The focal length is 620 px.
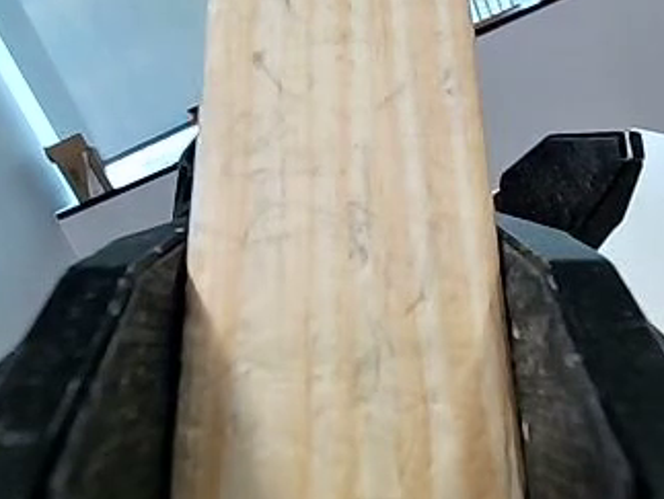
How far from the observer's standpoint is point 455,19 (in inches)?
3.51

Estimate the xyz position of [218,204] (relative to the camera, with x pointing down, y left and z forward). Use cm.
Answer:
(-0.6, 1.5, 8.3)

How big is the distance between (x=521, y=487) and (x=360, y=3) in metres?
0.068

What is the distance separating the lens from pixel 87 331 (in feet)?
0.204

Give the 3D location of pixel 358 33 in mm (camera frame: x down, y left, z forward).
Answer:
(-32, -4, 89)

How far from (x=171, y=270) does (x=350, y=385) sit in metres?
0.026

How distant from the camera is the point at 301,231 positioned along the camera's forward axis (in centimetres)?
8.1

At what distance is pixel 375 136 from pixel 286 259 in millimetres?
21

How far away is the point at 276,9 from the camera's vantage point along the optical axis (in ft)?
0.299

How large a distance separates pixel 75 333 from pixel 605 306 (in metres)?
0.053

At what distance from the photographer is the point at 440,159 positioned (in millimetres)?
83

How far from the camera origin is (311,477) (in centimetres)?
7.1

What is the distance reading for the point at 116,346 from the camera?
0.063 meters

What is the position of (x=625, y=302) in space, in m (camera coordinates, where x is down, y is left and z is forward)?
(0.005, -0.030, 0.064)

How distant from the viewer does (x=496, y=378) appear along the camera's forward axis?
74 millimetres

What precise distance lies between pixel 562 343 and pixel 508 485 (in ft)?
0.063

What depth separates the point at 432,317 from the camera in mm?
76
